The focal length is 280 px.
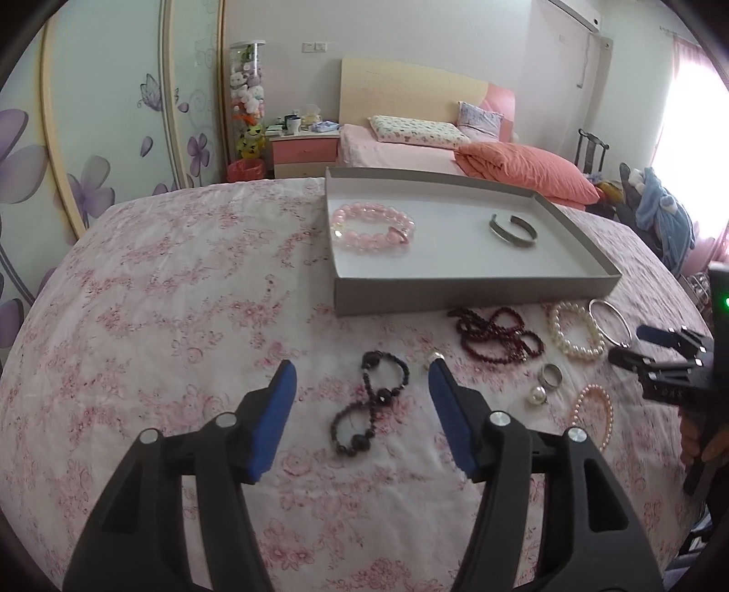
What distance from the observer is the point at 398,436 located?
139mm

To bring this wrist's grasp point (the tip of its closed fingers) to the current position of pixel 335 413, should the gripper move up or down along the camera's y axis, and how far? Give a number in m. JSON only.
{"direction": "down", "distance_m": 0.030}

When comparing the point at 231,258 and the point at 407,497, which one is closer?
the point at 407,497

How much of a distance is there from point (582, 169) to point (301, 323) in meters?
2.909

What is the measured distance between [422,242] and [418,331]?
111 millimetres

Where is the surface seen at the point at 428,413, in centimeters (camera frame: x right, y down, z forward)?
(3.8, 6.7, 14.9)

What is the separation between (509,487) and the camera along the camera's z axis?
48 mm

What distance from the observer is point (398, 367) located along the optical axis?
170 mm

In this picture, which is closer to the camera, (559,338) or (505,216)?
(559,338)

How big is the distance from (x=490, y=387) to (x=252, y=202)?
0.314 meters

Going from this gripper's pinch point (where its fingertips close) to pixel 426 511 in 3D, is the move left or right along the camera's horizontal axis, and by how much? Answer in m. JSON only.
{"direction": "right", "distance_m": 0.032}

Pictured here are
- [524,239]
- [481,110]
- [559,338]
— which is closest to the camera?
[559,338]

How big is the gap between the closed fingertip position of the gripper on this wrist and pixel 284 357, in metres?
0.062

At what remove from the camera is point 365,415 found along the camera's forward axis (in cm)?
14.7

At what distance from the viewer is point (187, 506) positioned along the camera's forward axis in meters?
0.092

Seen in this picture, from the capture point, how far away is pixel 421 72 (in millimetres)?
1551

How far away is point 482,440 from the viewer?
0.225ft

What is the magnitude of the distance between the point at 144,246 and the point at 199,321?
157mm

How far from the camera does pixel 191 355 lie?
159 mm

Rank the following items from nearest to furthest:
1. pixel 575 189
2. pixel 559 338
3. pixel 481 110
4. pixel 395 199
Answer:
pixel 559 338 → pixel 395 199 → pixel 575 189 → pixel 481 110

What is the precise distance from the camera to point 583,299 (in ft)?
0.766

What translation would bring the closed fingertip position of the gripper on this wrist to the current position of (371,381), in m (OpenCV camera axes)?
(0.005, 0.016, 0.031)

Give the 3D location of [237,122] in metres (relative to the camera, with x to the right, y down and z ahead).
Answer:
(-0.900, -1.247, 1.561)

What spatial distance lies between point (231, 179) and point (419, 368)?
6.217 feet

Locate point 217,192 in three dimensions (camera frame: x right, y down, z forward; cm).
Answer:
(-20.1, -14.3, 32.8)

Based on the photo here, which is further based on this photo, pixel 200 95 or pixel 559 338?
pixel 200 95

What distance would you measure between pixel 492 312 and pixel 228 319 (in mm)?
203
